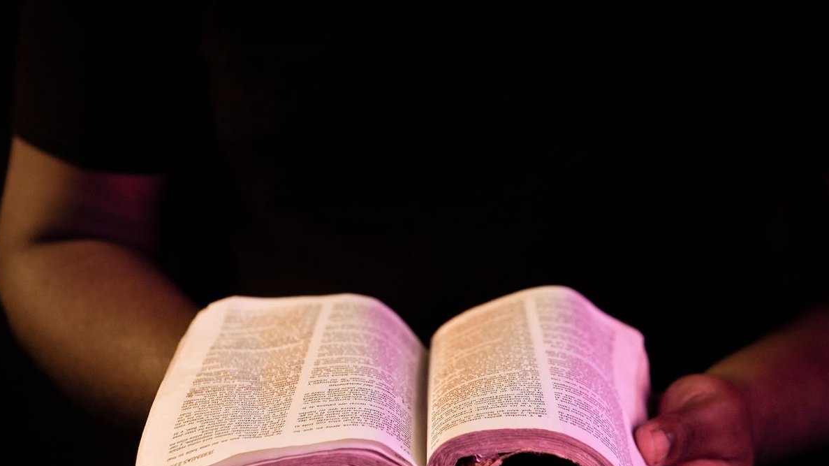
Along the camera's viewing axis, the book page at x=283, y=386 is 409 millimetres out.
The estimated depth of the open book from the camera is 401 millimetres.
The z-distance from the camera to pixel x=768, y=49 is 566 millimetres.
